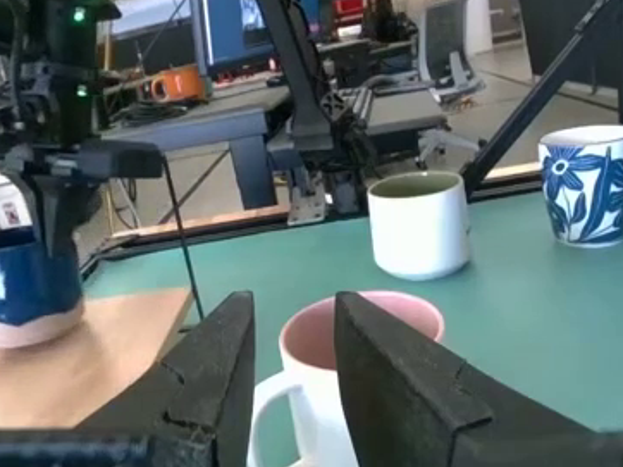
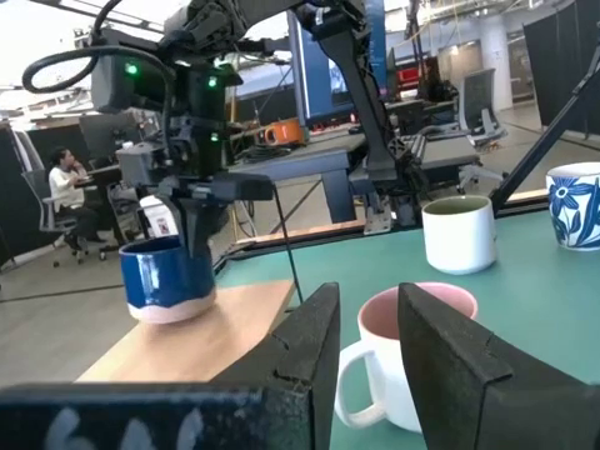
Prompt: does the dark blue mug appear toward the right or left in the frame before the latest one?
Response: Left

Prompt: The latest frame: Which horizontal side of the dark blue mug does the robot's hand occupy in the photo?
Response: Right

